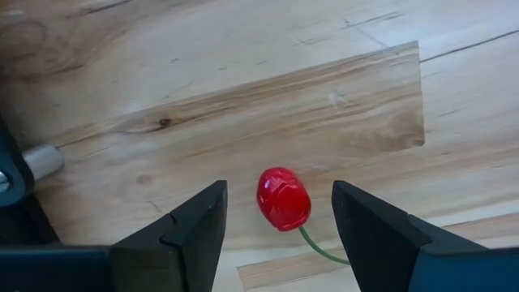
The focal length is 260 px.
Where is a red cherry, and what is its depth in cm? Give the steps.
Location: (284, 199)
Edge pixels: (267, 169), (296, 227)
Size in pixels = √((296 − 267)² + (227 − 169)²) = 65 px
Real size ≈ 2.6 cm
Distance = focal length × real size ÷ size in pixels = 260 × 2.6 ÷ 65 = 10.4 cm
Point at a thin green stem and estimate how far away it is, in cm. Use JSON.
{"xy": [321, 251], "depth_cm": 13.2}
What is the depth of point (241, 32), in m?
0.10
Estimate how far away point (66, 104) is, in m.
0.11
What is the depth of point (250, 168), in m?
0.12
